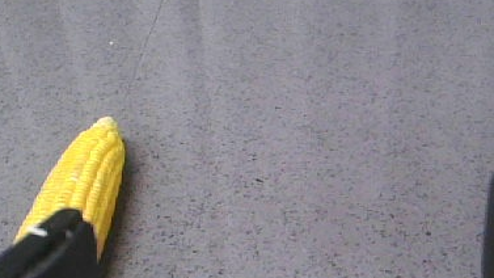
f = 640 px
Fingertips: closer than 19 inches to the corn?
yes
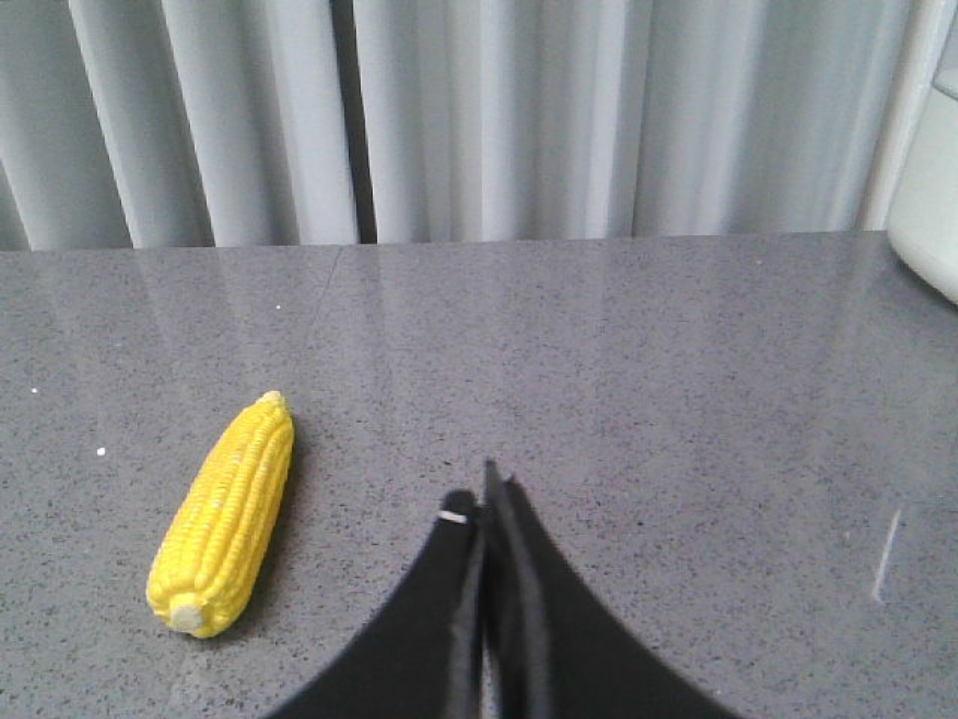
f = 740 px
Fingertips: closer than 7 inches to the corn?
no
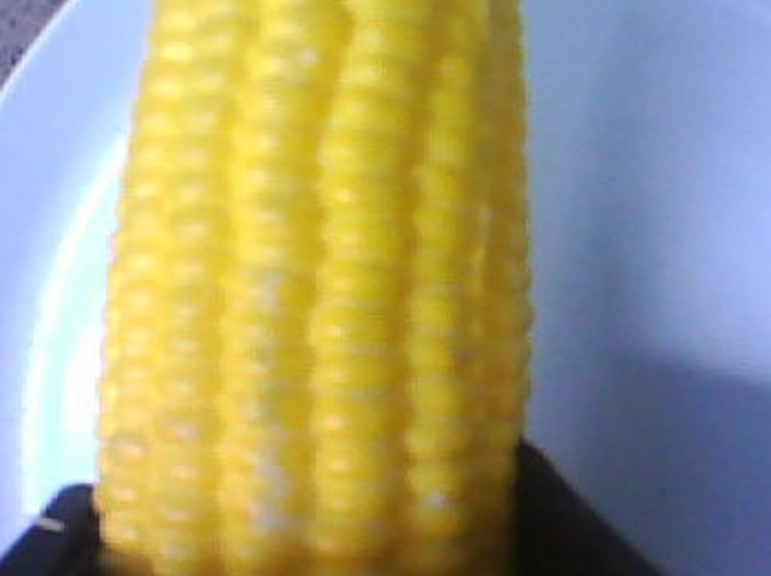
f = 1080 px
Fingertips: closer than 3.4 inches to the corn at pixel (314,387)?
yes
